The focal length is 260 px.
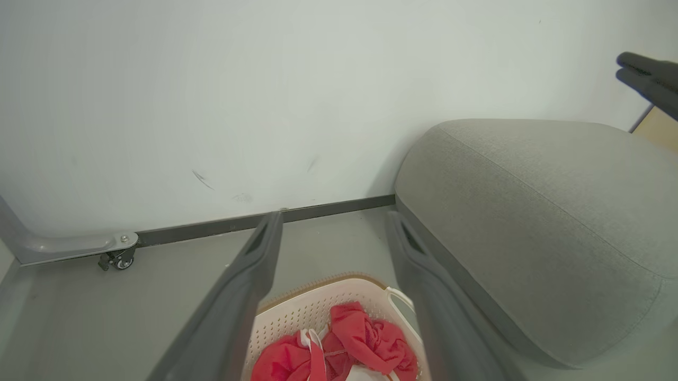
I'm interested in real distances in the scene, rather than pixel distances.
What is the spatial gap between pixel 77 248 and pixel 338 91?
0.610m

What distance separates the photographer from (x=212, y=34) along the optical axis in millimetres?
418

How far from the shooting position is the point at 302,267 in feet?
2.074

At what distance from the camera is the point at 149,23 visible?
37.6 centimetres

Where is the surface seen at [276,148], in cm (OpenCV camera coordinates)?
(-14.4, -8.1, 59.8)

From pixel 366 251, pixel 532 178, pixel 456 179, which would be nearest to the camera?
pixel 532 178

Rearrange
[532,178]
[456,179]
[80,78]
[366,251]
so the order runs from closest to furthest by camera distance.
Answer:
[80,78] < [532,178] < [456,179] < [366,251]

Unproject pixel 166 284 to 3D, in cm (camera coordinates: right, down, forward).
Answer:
(-36.4, 21.3, 53.6)

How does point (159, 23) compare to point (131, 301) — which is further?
point (131, 301)

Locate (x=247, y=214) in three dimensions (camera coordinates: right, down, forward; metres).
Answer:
(-0.240, 0.080, 0.679)

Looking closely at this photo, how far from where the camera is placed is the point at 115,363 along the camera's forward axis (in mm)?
407

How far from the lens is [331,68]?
0.535 m

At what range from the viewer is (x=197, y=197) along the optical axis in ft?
1.929

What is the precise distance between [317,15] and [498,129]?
478 millimetres

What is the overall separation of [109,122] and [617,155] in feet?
3.542

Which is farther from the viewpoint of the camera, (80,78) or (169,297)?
(169,297)

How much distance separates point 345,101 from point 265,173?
0.833ft

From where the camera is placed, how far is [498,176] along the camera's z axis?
1.666 ft

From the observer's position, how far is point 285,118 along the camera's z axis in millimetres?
562

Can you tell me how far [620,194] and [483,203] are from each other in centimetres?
22.1

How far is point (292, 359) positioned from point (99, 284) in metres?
0.442

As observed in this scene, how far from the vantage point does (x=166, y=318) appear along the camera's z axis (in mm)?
482

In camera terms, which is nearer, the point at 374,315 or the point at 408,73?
the point at 374,315
